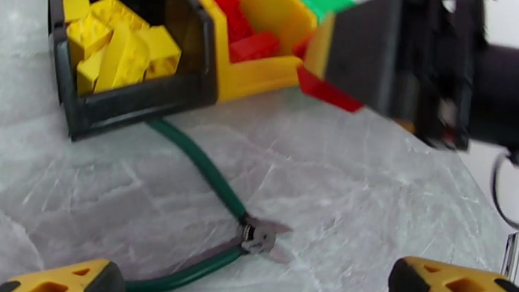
> What left-right shift would put the TCP in line with the yellow bin located at [267, 4]?
Right: 9 millimeters
> how far do I still have to push forward to be even with the yellow bin located at [267, 4]
[A] 174 millimeters
[B] 57 millimeters
[C] 303 millimeters
[D] 100 millimeters
[C] 303 millimeters
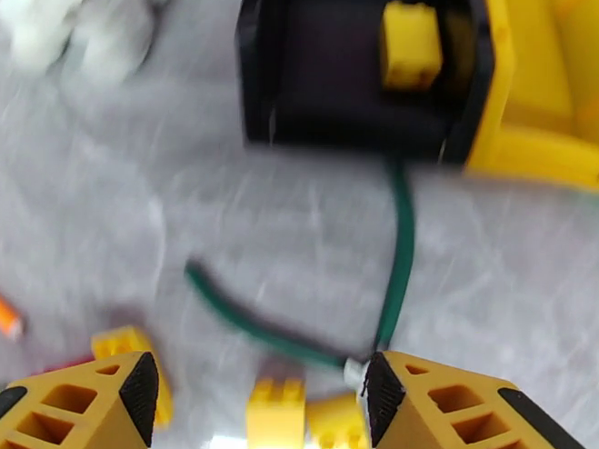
> What left-right shift would put the TCP in line with the black bin located at [268, 21]?
Right: 3 millimeters
> how far do I still have to push forward to be even with the black bin located at [268, 21]
[A] 315 millimeters
[B] 137 millimeters
[C] 90 millimeters
[D] 208 millimeters
[B] 137 millimeters
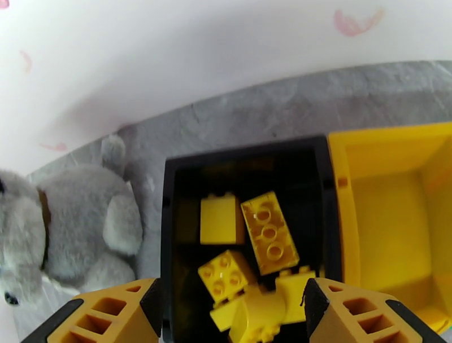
> What left-right shift would put the TCP in line with the black open plastic bin located at [169, 225]?
[A] right: 45 millimeters
[B] left: 45 millimeters
[B] left: 45 millimeters
> how far do I still have to push forward to be even with the yellow bin located at [390, 214]
[A] 85 millimeters
[B] 21 millimeters
[C] 53 millimeters
[D] 33 millimeters
[A] 85 millimeters
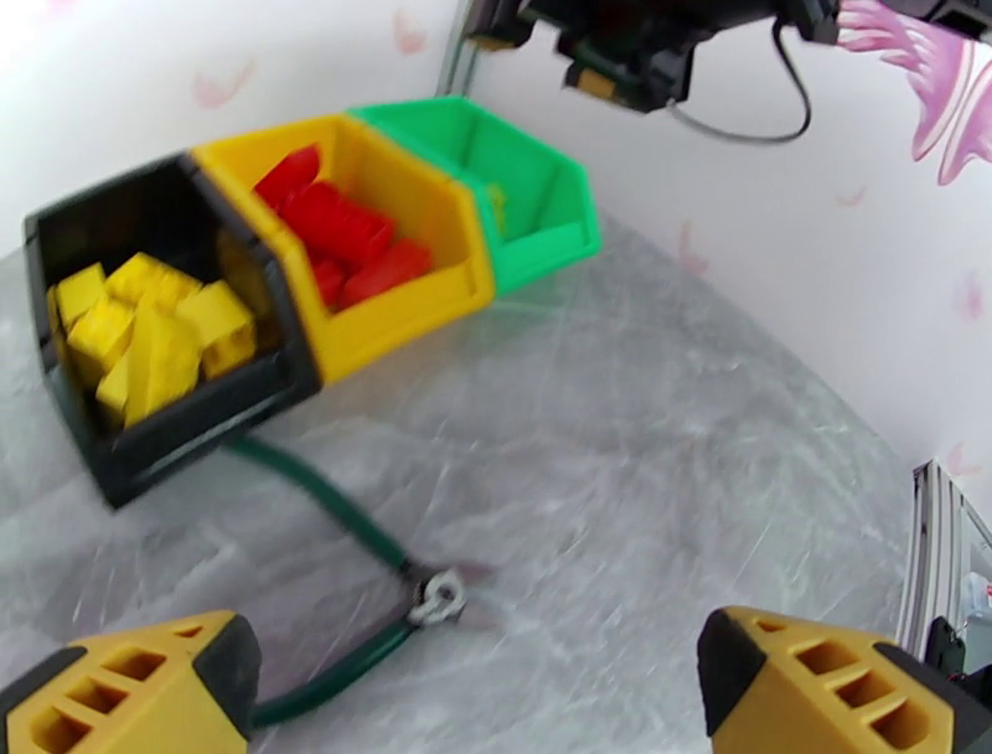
> What left-right shift would put the TCP in line with the yellow bin located at [408, 305]?
[A] right: 40 millimeters
[B] left: 40 millimeters
[B] left: 40 millimeters
> how far do I still have to push forward to be even with the black bin located at [187, 423]
[A] 111 millimeters
[B] 235 millimeters
[C] 501 millimeters
[A] 111 millimeters
